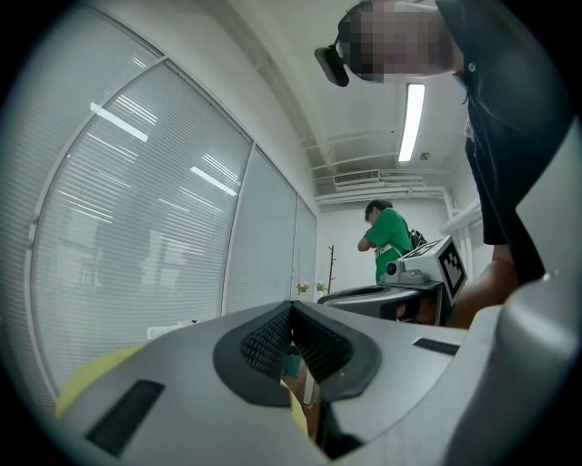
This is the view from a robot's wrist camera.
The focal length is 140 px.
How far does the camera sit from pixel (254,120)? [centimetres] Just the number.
115.9
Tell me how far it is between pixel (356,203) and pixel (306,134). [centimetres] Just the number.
179.0
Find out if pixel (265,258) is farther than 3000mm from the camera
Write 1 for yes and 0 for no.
0
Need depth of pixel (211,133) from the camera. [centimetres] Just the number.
78.1
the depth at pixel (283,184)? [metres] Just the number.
1.659
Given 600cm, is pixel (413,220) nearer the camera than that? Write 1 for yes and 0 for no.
1
